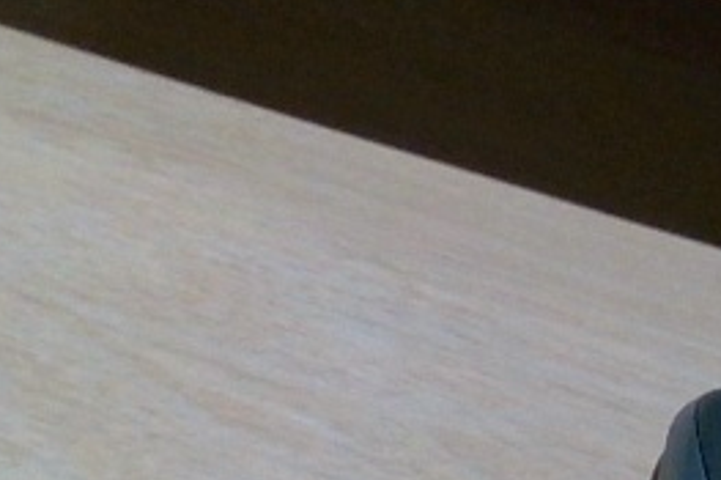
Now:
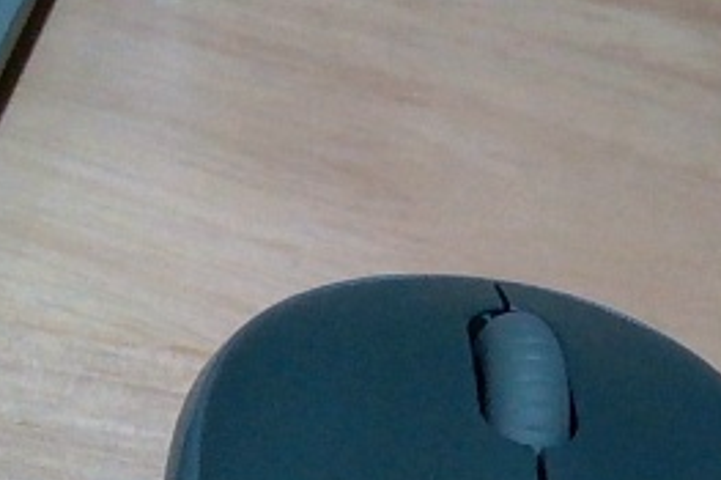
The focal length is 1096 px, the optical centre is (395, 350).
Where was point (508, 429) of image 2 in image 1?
moved
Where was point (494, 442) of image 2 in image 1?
moved
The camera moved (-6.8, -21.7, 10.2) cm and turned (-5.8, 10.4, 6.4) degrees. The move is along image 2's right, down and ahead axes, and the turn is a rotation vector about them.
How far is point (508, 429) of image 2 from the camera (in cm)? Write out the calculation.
Match in image 1: it moved, so can't triangulate
Estimated depth ≈ 8.8 cm
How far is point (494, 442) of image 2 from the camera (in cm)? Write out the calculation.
Match in image 1: it moved, so can't triangulate
Estimated depth ≈ 8.7 cm
